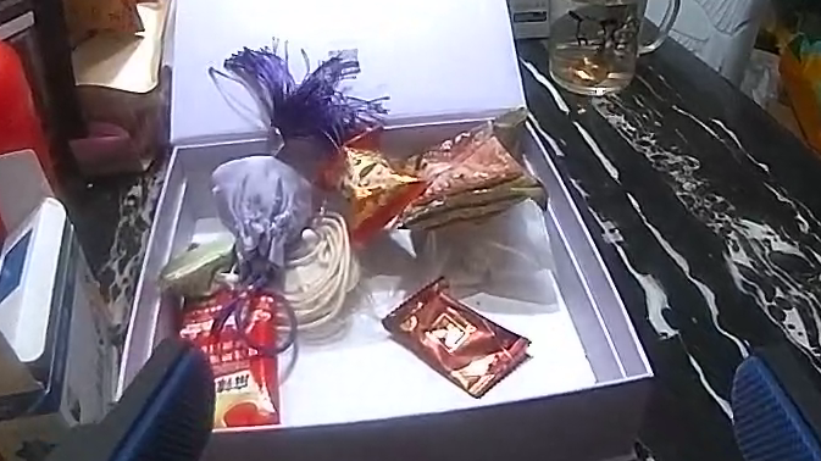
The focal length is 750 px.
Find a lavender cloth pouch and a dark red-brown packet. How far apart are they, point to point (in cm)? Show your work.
Lavender cloth pouch: at (264, 211), depth ≈ 39.4 cm
Dark red-brown packet: at (459, 339), depth ≈ 36.6 cm
Offset in the image plane ≈ 12.2 cm
Depth offset = 39.4 - 36.6 = 2.8 cm
Distance = √(offset in the image plane² + depth offset²) = √(12.2² + 2.8²) = 12.5 cm
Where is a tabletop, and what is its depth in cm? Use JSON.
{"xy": [715, 248], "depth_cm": 44.7}
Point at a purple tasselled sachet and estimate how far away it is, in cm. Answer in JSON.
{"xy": [300, 101], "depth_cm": 43.3}
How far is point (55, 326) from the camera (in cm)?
27.7
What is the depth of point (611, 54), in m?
0.594
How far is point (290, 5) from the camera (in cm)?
47.8
